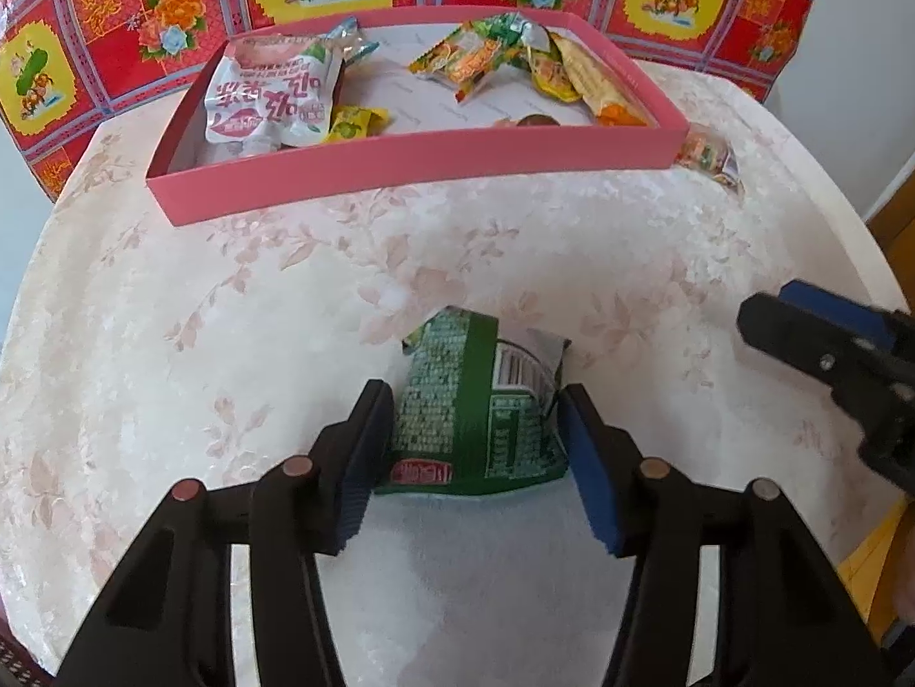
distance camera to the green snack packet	10 cm
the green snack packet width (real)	4 cm
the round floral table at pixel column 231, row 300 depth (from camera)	14 cm
